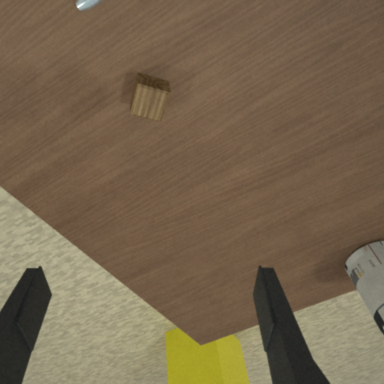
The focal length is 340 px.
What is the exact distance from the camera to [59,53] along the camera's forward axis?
0.232 m

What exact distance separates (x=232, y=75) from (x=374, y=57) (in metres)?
0.107

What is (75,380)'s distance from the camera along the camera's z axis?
2003 mm

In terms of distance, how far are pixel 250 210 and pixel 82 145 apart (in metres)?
0.178

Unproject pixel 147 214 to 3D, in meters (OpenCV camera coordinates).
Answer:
(-0.045, 0.023, 0.339)

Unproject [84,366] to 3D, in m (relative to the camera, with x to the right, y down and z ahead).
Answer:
(-0.611, 0.987, 1.898)

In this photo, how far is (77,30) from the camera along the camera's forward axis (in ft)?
0.737

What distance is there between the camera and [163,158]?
0.977 ft

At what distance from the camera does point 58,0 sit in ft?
0.697

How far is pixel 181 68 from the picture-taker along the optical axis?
250mm

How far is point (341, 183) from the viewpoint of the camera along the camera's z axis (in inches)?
13.45

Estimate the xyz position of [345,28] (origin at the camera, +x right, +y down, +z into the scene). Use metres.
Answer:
(0.108, -0.115, 0.248)

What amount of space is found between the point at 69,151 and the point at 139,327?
5.227ft

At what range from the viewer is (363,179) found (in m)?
0.342

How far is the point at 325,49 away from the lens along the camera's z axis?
0.255 m
